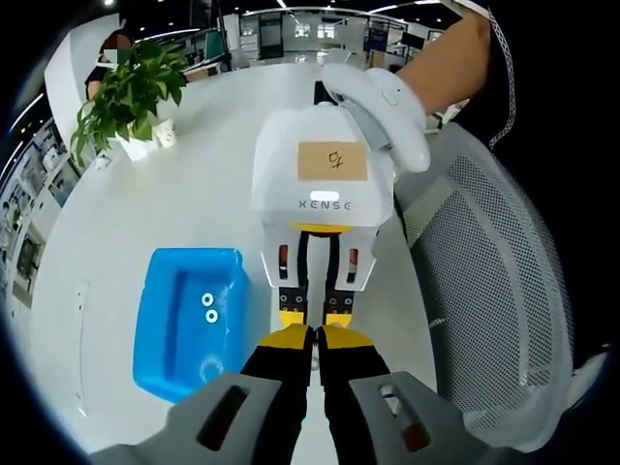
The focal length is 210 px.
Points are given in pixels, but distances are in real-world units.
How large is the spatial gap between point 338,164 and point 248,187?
28.2cm

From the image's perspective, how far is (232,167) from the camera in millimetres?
356

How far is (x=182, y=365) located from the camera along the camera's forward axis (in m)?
0.162

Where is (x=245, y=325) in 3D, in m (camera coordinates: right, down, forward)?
(-0.075, 0.102, 0.201)

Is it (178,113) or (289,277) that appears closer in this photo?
(289,277)

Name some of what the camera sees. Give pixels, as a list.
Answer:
- mesh chair (483, 271)

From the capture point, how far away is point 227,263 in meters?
0.207

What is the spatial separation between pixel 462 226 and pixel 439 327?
13.9cm

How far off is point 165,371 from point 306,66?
155.0cm

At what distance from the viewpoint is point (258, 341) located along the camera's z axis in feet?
0.632

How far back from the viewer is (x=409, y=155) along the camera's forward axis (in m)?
0.073

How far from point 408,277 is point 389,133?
211mm

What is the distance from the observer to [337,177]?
0.071 m

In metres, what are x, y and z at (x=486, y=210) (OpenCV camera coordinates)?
(0.216, -0.028, 0.187)

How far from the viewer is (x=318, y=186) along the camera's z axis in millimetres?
72

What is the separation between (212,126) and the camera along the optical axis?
47.2 cm

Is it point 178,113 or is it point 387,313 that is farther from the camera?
point 178,113
